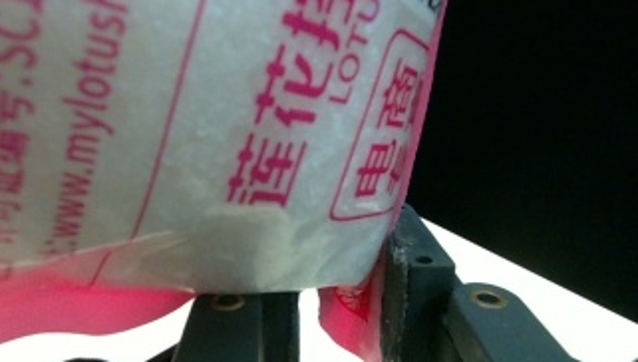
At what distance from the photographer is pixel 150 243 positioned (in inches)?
2.38

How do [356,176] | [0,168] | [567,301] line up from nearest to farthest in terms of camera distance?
[0,168]
[356,176]
[567,301]

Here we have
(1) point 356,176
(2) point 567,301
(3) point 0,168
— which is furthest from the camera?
(2) point 567,301

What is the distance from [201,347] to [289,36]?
4.3 centimetres

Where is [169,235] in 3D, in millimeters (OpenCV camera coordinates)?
(-21, 8, 61)

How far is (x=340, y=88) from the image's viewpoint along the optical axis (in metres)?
0.061

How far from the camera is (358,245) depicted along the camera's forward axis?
7.8 cm

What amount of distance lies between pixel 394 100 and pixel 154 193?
1.51 inches

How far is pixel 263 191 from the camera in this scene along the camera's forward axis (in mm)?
62

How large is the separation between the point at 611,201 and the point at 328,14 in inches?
12.37

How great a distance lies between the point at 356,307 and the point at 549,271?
0.950 feet

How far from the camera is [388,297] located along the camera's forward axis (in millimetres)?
81

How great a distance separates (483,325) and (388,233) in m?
0.025

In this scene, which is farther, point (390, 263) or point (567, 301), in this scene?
point (567, 301)

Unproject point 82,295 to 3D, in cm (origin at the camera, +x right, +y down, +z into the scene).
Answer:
(-3.7, 1.8, 6.4)

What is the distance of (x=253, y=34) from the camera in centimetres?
5.2

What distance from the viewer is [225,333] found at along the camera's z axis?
6.1 cm

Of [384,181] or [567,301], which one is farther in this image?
[567,301]

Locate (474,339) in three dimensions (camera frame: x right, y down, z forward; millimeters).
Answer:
(23, 23, 63)

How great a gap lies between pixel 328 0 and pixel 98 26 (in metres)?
0.027

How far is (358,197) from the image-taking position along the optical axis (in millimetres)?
72

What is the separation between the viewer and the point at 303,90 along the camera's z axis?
0.058m

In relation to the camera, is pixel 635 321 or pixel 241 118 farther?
pixel 635 321
